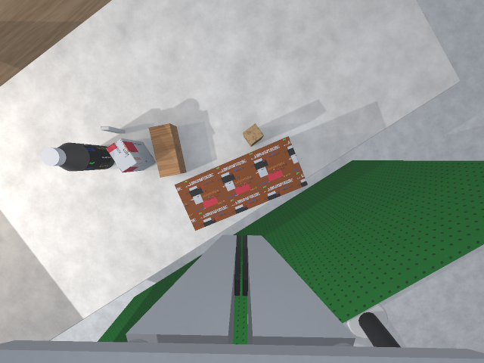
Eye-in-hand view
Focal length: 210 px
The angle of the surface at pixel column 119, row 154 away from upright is 90 degrees.
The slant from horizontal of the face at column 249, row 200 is 0 degrees.
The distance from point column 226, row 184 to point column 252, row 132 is 10.6 centimeters.
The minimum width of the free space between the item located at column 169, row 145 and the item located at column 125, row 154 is 1.8 centimeters.
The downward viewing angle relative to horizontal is 84 degrees.
